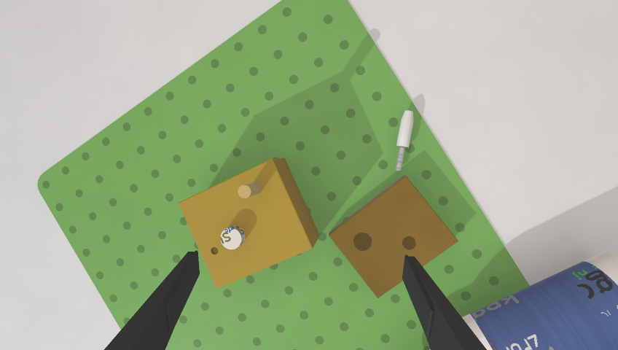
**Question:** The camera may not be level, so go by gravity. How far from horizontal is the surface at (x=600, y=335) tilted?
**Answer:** 6°

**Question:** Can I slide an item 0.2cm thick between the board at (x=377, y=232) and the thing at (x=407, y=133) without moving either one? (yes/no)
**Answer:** Yes

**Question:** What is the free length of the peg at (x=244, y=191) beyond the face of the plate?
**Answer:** 2.6cm

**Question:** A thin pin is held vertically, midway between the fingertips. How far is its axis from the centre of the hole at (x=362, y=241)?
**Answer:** 3.0cm

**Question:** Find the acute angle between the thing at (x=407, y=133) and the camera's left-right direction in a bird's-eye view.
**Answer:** 80°

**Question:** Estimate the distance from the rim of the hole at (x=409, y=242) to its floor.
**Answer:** 0.6cm

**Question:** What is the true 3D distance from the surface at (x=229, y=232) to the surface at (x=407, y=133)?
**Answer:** 14.2cm

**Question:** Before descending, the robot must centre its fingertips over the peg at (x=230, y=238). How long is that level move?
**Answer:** 5.9cm

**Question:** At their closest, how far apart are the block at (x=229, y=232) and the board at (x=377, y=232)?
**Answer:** 0.8cm

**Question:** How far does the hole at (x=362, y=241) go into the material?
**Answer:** 0.7cm

